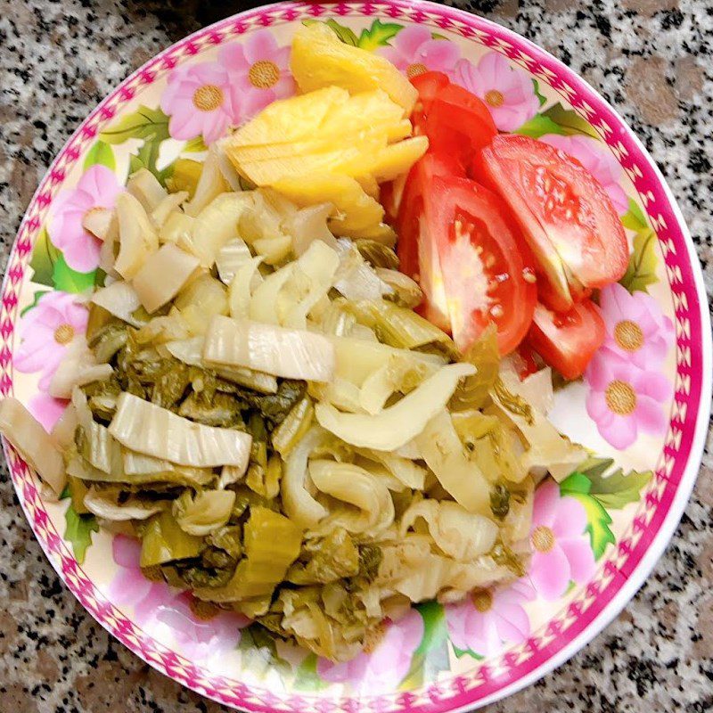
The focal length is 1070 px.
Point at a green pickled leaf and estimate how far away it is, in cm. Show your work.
Pixel: (484, 373)
Opposite edges: (462, 410), (495, 325)
Size in pixels = √((495 − 462)² + (410 − 325)²) = 91 px
True size ≈ 2.7 cm
Depth = focal length × true size / size in pixels = 1070 × 2.7 / 91 = 31.7 cm
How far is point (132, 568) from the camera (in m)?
0.333
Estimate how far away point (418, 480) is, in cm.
31.2
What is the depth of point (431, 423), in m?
0.307
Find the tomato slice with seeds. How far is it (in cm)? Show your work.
Pixel: (478, 261)
Opposite edges: (442, 176), (510, 350)
Size in pixels = √((510 − 442)² + (350 − 176)²) = 187 px
True size ≈ 5.7 cm
Depth = focal length × true size / size in pixels = 1070 × 5.7 / 187 = 32.6 cm
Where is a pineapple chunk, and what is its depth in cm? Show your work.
Pixel: (320, 136)
Opposite edges: (225, 152), (409, 122)
Size in pixels = √((409 − 225)² + (152 − 122)²) = 186 px
True size ≈ 5.5 cm
Depth = focal length × true size / size in pixels = 1070 × 5.5 / 186 = 31.6 cm
